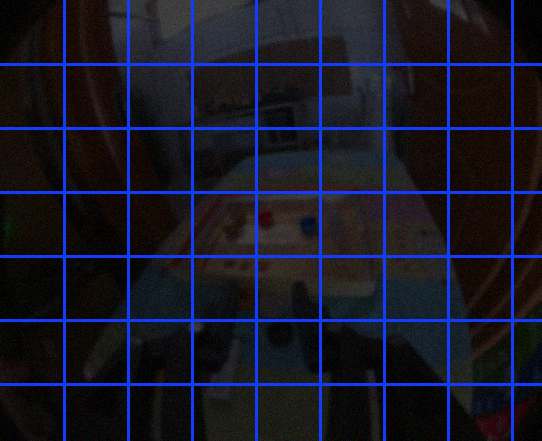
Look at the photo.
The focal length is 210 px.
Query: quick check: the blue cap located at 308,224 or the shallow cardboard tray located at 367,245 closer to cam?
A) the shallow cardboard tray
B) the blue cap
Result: A)
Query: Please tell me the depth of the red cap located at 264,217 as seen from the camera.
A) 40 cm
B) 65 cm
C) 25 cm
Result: A)
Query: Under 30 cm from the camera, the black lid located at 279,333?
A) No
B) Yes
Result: B)
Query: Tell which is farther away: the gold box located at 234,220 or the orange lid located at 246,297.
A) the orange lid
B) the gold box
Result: B)
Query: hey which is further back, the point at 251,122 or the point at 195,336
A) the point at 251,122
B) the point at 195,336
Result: A)
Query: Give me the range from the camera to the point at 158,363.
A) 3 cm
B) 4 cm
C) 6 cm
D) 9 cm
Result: C)
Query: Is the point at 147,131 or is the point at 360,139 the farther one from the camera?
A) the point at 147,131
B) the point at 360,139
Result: A)
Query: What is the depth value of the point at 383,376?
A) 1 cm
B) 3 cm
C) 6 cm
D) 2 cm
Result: C)
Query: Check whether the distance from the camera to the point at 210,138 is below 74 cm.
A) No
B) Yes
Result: A)
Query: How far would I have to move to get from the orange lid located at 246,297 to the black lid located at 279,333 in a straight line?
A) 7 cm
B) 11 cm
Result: A)
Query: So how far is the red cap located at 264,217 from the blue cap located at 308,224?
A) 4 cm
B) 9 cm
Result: B)
